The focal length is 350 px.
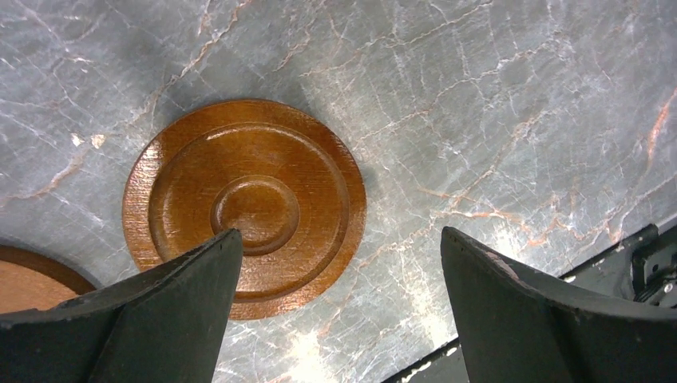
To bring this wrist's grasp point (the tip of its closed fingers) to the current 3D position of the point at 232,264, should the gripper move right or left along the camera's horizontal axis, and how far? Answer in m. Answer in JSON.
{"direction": "left", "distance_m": 0.042}

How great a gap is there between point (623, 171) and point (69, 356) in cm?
29.6

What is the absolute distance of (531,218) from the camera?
22.2 cm

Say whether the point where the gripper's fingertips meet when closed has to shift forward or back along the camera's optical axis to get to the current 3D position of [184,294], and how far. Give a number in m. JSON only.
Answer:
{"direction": "back", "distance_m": 0.055}

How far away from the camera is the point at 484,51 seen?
0.581ft

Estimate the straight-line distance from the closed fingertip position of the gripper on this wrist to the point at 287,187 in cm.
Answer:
3.5

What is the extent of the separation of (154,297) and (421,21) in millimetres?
157

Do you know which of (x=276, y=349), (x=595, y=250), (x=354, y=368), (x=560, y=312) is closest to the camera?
(x=560, y=312)

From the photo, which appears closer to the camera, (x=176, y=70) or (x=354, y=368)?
(x=176, y=70)

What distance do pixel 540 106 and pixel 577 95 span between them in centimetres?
2.7

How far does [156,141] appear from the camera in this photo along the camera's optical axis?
5.50 inches

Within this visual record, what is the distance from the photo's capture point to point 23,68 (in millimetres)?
128

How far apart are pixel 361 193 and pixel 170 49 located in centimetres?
10.4

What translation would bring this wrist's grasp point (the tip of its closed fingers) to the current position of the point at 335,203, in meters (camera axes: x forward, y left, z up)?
(0.022, 0.002, 0.013)

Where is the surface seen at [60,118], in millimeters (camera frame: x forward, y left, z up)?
(136, 113, 30)

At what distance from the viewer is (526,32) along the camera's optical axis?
0.180 meters

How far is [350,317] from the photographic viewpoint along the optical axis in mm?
206

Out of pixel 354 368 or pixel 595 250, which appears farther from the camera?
pixel 595 250

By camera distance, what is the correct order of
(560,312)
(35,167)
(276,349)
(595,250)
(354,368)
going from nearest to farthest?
(560,312) → (35,167) → (276,349) → (354,368) → (595,250)

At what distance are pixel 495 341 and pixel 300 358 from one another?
142 mm

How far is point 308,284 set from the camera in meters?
0.180

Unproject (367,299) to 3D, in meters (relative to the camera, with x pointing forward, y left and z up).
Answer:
(0.206, -0.014, -0.064)

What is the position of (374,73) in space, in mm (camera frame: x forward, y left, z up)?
(165, -15, 57)

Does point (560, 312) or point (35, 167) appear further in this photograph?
point (35, 167)

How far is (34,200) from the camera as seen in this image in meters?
0.143

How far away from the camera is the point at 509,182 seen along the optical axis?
20.8 centimetres

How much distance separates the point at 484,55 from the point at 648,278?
0.746 ft
